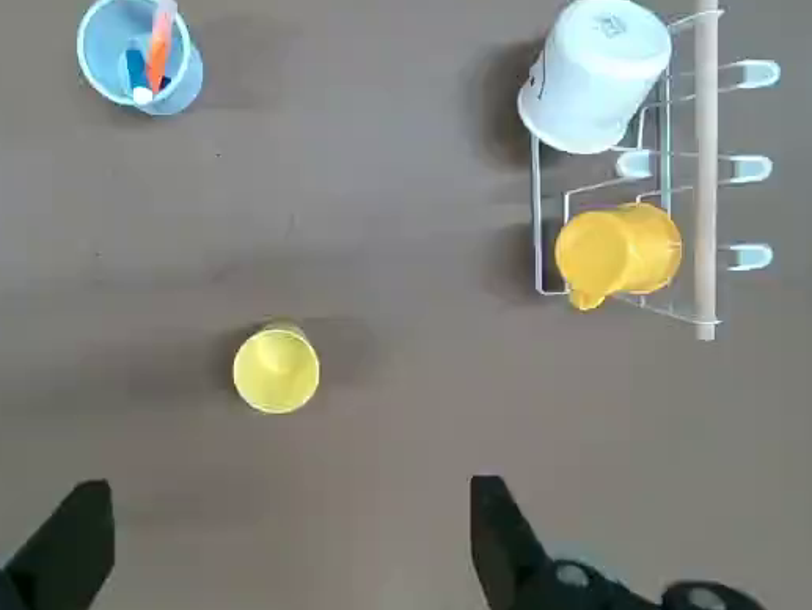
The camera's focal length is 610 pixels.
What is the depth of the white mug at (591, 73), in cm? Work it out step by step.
True span ≈ 8.6 cm
Opposite edges: (543, 46), (642, 102)
Span in the image = √((642 − 543)² + (102 − 46)²) = 114 px
Distance from the camera = focal length × true span / span in the image = 610 × 8.6 / 114 = 46.0 cm
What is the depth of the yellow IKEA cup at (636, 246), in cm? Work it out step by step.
True span ≈ 9.8 cm
Opposite edges: (559, 268), (679, 235)
Span in the image = √((679 − 559)² + (268 − 235)²) = 124 px
Distance from the camera = focal length × true span / span in the image = 610 × 9.8 / 124 = 48.2 cm
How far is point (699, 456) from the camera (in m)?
0.644
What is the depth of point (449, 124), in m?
0.595
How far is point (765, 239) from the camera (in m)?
0.614
